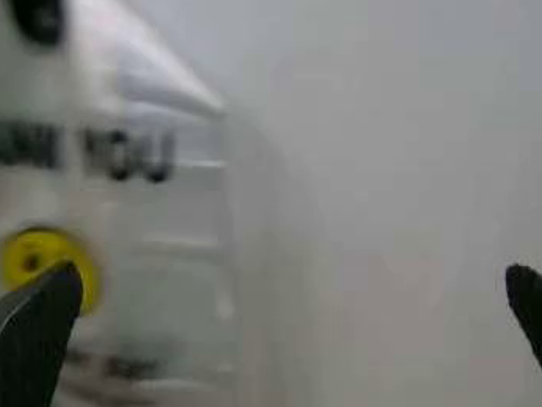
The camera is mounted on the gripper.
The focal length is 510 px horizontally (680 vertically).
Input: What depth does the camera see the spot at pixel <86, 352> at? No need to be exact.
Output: Looks like 43 cm.
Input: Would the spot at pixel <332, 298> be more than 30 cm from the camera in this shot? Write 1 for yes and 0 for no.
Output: 1
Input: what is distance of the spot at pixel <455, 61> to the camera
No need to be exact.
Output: Maybe 46 cm.
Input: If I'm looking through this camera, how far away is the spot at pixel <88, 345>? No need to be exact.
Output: Depth: 42 cm.
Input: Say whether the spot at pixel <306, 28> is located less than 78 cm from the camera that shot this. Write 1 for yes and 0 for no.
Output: 1
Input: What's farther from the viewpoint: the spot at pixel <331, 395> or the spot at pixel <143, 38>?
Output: The spot at pixel <331, 395>, I'd say.
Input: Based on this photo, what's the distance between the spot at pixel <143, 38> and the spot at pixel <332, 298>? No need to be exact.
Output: Approximately 24 cm.
